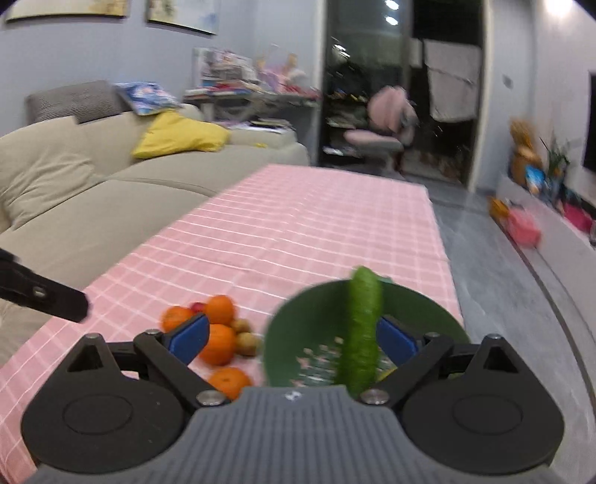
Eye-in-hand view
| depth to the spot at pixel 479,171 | 2.31 m. |
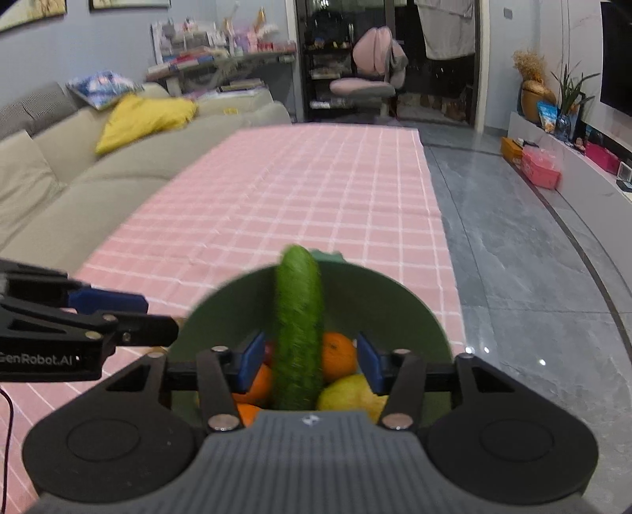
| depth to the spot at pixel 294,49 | 2.02 m. |
